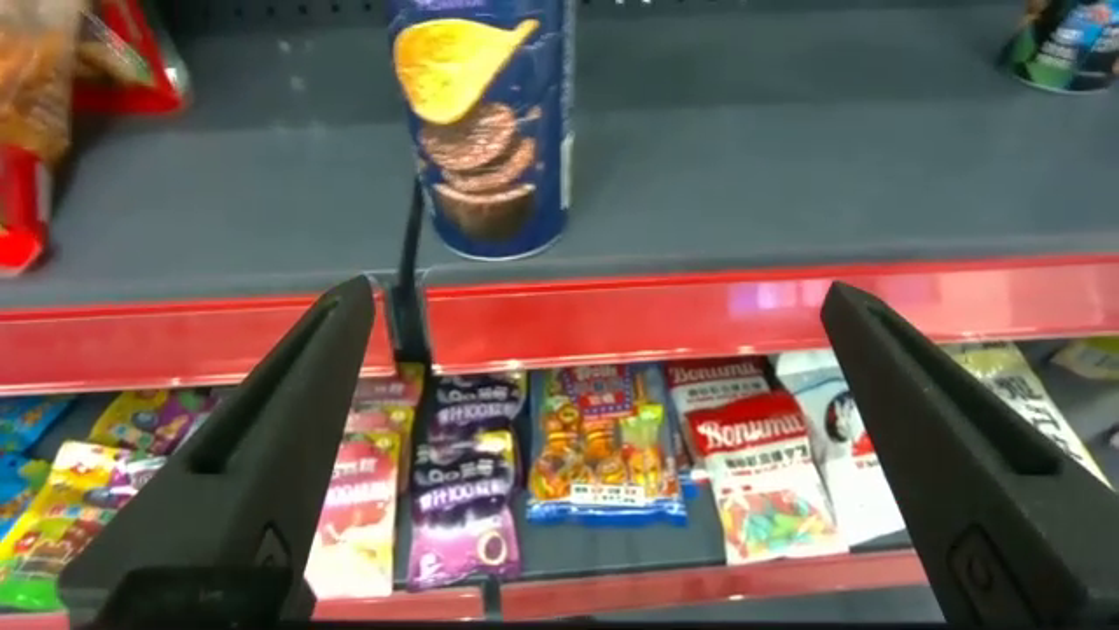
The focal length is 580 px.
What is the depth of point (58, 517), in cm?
60.0
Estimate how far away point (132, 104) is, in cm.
35.8
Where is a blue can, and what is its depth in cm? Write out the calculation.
Location: (481, 121)
Endpoints: (411, 130), (570, 130)
Size in pixels = 570 − 411 = 159 px
Physical size ≈ 6.3 cm
Depth = focal length × physical size / size in pixels = 580 × 6.3 / 159 = 23.0 cm
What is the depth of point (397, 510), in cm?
59.8
